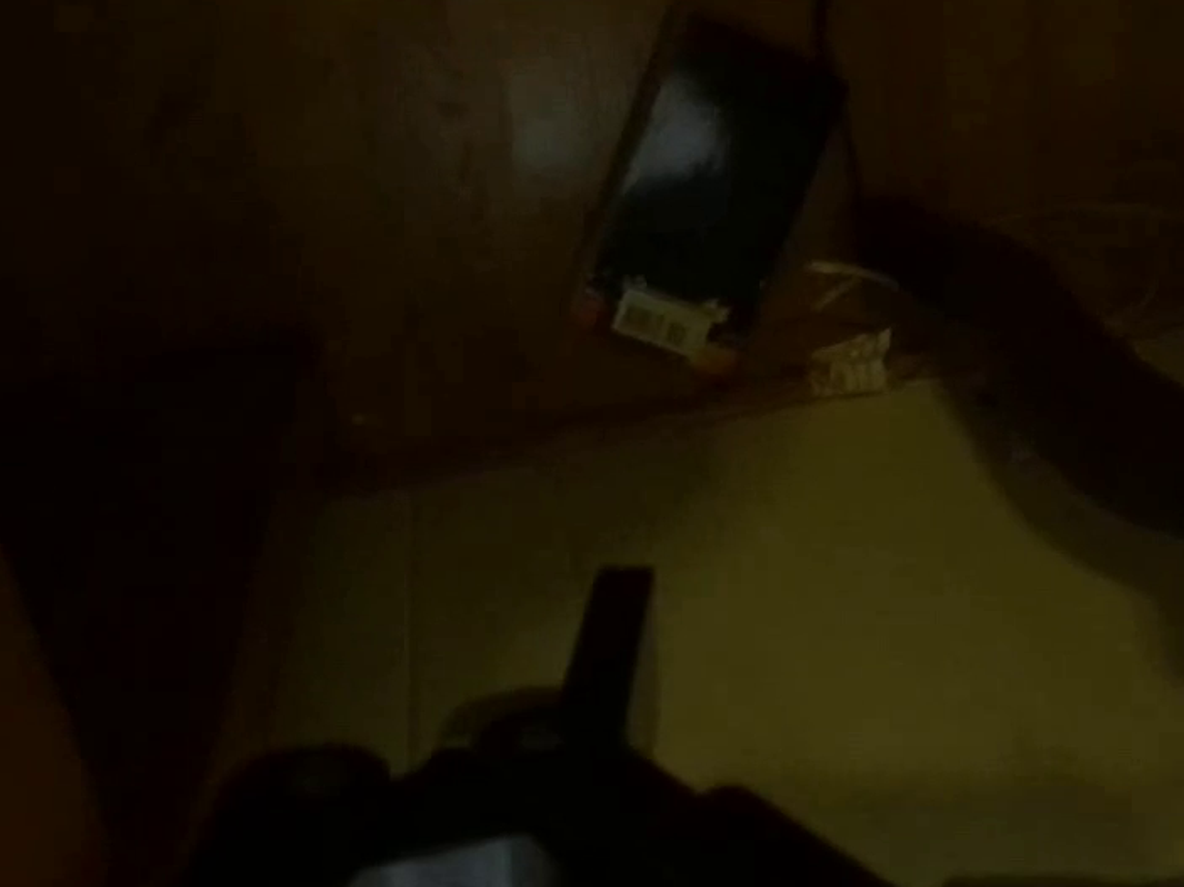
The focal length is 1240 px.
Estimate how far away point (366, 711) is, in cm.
55.0
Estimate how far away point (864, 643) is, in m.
0.556
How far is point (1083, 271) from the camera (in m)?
0.848
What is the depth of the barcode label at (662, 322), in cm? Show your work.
Real span ≈ 5.9 cm
Edges: (618, 306), (706, 338)
Span in pixels = √((706 - 618)² + (338 - 306)²) = 94 px
Depth = focal length × real span / span in pixels = 1240 × 5.9 / 94 = 77.8 cm
